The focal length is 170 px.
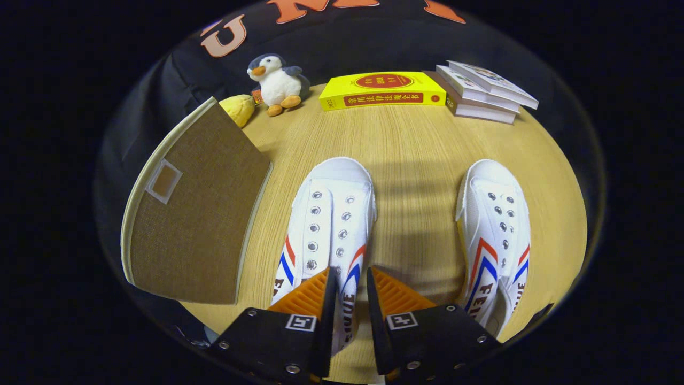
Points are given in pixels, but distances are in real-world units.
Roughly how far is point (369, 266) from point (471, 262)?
0.340ft

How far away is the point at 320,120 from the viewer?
0.324 m

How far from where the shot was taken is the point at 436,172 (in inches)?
8.27

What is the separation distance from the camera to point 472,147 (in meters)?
0.216

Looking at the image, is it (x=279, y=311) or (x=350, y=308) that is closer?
(x=279, y=311)

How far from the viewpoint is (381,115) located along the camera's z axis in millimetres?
290

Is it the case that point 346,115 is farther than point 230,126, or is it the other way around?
point 346,115

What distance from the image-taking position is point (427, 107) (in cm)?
28.4

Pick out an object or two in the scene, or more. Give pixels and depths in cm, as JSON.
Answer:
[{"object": "box", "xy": [197, 214], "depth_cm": 14.1}]

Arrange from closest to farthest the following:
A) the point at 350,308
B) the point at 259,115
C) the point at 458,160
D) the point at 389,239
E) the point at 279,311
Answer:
the point at 279,311 < the point at 350,308 < the point at 389,239 < the point at 458,160 < the point at 259,115

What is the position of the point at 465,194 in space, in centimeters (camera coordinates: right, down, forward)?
(11.4, -0.5, 14.4)

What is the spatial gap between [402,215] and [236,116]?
19.36 inches

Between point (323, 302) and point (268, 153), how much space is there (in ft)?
1.031

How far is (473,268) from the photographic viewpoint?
0.356 ft

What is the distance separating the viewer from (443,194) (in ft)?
0.633

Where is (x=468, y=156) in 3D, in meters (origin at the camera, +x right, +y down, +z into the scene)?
(0.180, -0.074, 0.210)

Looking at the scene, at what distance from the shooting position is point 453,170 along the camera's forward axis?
20.6 cm

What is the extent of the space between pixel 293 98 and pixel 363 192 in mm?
371
